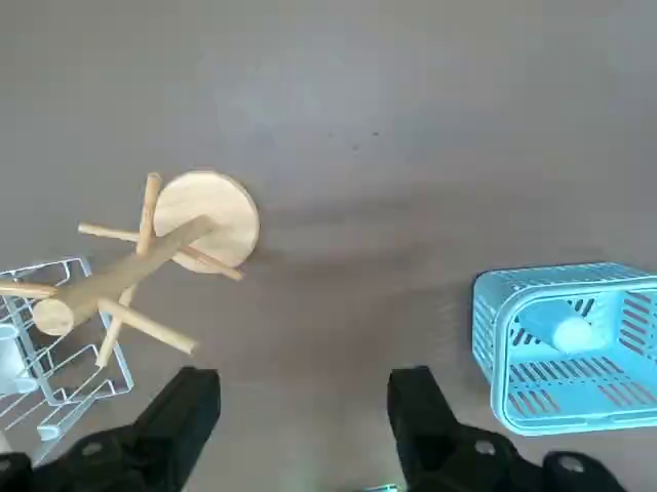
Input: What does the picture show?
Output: Two dark gripper fingers reach over a grey surface holding a wooden peg stand, a white wire rack and a light blue plastic basket with a light blue object inside.
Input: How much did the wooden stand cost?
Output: Can't tell from a photo.
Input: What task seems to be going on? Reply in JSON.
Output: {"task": "possibly moving items between the basket, the stand and the rack", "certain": false}
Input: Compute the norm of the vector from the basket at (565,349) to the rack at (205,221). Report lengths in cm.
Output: around 53.2cm
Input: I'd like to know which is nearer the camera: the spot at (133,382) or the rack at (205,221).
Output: the rack at (205,221)
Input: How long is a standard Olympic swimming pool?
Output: 50 metres
